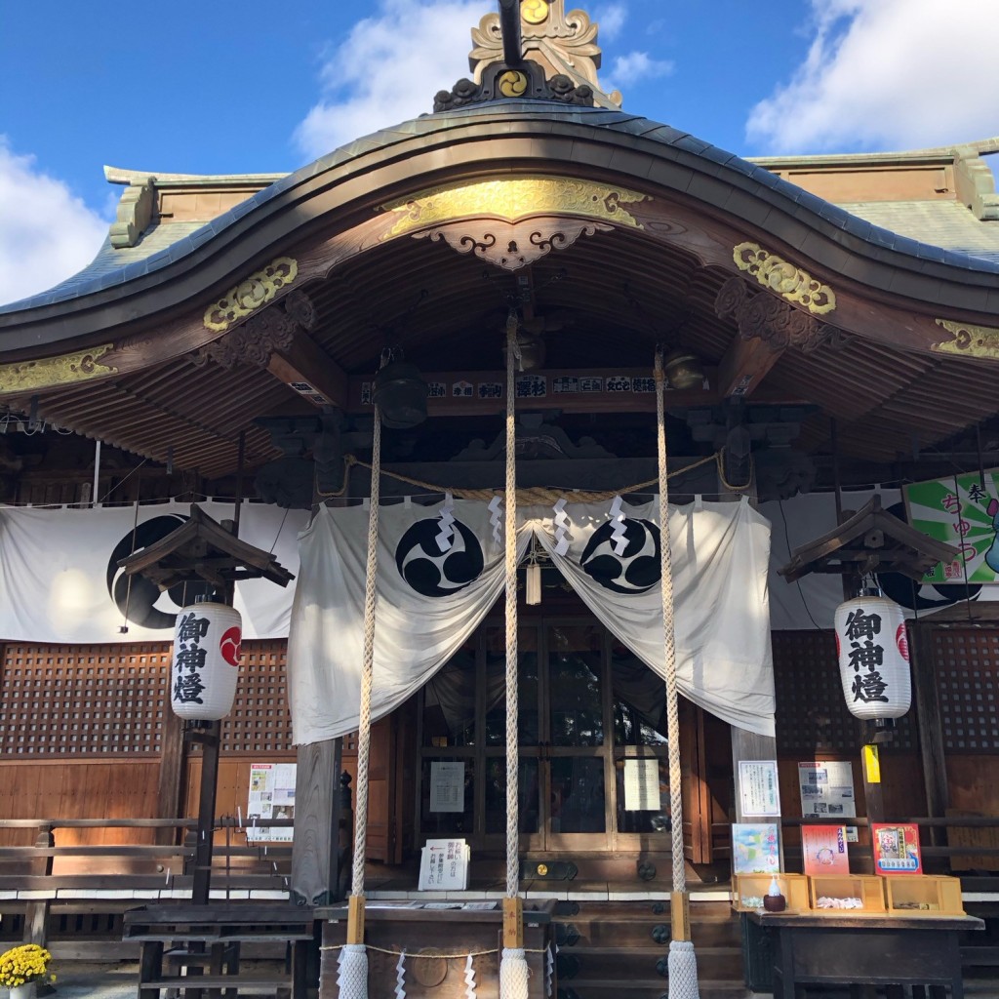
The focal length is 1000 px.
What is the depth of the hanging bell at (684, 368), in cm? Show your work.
Endpoints: (664, 372), (704, 372)
Actual span ~ 30.2 cm
Span in the image = 704 - 664 = 40 px
Distance from the camera = focal length * actual span / span in the image = 1000 * 30.2 / 40 = 755.0 cm
